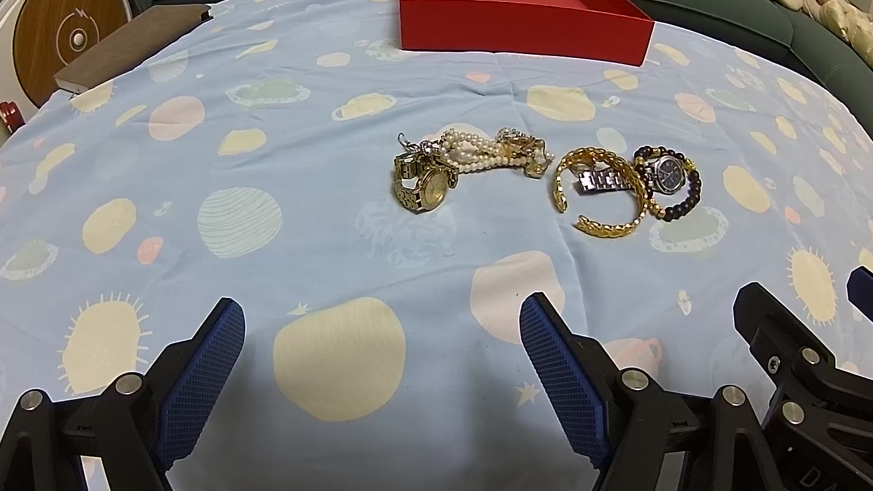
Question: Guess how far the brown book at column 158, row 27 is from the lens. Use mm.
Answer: 419mm

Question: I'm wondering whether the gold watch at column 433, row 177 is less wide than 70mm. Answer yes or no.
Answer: Yes

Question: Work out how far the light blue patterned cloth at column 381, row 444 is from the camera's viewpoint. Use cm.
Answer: 12.5cm

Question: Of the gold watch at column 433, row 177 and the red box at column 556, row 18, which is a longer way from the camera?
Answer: The red box

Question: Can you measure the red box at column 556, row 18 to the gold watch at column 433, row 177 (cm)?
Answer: 20.6cm

